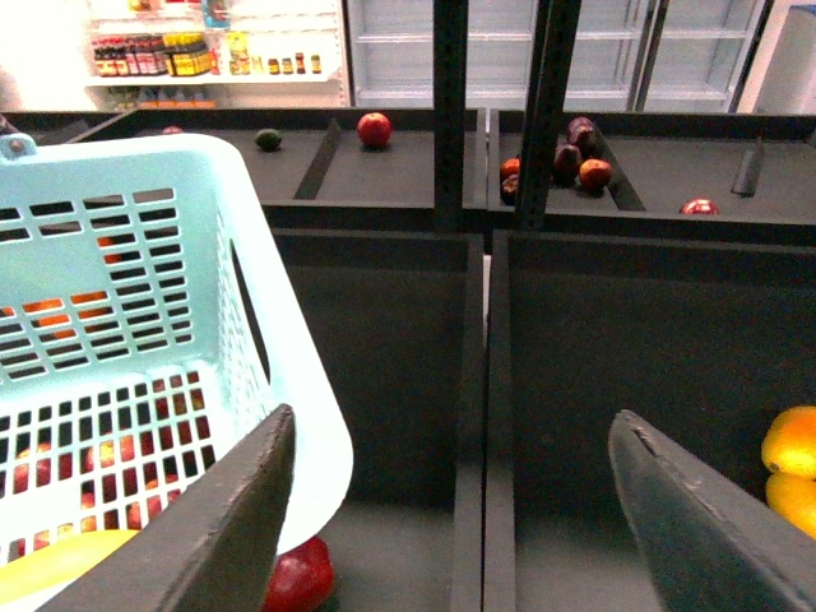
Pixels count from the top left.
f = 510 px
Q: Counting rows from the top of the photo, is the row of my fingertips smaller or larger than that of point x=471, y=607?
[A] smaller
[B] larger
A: [A]
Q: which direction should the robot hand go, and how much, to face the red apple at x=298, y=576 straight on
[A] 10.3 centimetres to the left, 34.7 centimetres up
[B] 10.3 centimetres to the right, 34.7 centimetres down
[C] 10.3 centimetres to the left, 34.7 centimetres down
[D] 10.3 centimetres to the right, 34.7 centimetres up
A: [C]
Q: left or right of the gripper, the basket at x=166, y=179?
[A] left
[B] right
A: [A]
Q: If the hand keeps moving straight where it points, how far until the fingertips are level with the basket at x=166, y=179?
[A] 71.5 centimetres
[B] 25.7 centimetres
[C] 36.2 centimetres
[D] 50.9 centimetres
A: [B]
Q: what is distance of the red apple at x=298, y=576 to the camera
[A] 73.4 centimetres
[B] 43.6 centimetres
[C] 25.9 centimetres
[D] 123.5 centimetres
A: [B]
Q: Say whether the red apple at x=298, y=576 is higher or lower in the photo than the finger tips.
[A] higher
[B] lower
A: [B]
